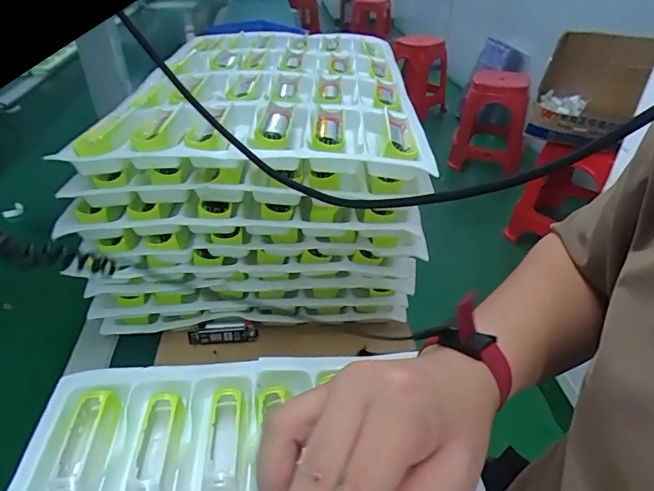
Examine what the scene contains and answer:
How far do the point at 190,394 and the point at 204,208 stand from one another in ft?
0.52

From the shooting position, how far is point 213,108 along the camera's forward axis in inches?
16.77

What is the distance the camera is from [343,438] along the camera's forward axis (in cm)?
19.7

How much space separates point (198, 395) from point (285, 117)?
10.18 inches

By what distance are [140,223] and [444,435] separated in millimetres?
288

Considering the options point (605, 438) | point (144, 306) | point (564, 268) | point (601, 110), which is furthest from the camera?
point (601, 110)

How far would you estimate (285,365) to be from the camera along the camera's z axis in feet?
1.26

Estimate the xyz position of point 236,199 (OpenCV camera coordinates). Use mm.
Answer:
(-77, -39, 380)

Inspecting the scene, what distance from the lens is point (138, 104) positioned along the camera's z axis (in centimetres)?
46.2

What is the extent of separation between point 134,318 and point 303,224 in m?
0.21

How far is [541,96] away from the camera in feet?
5.81

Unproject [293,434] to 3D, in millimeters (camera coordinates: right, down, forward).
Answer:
(-15, 87, 209)

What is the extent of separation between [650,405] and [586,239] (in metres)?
0.17

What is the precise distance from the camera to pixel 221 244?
394 millimetres

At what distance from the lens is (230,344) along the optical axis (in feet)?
1.50

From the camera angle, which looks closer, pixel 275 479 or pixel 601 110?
pixel 275 479

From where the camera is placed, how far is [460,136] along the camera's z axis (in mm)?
2544

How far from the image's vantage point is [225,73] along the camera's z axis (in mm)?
533

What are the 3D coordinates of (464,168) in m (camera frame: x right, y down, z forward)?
(0.790, -0.440, 2.593)

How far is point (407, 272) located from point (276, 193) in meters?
0.14

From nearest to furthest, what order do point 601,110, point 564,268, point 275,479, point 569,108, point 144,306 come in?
point 275,479 → point 564,268 → point 144,306 → point 601,110 → point 569,108

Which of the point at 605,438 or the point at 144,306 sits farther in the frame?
the point at 144,306
